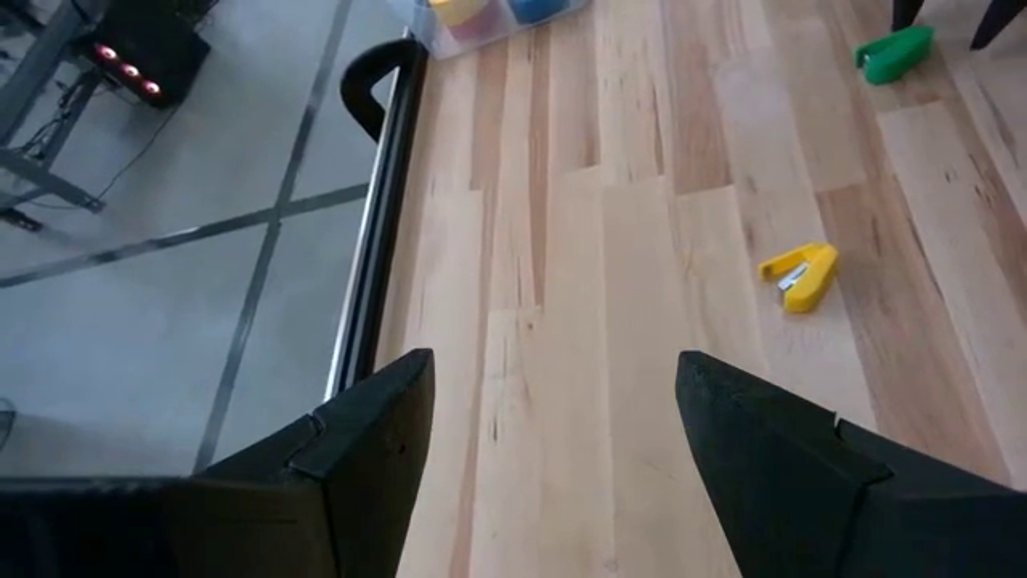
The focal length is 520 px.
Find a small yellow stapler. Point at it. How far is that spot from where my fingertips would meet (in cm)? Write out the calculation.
Where the fingertips would meet: at (565, 385), depth ≈ 11.0 cm
Small yellow stapler: at (807, 264), depth ≈ 29.1 cm
Forward = object depth − fingertip depth = 29.1 − 11.0 = 18.1 cm
Right of the fingertips ≈ 15.4 cm
Down from the fingertips ≈ -3.6 cm
Total distance = √(forward² + right² + down²) = √(18.1² + 15.4² + (-3.6)²) = 24.0 cm
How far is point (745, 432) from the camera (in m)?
0.082
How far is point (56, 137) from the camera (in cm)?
275.1
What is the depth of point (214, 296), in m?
2.011
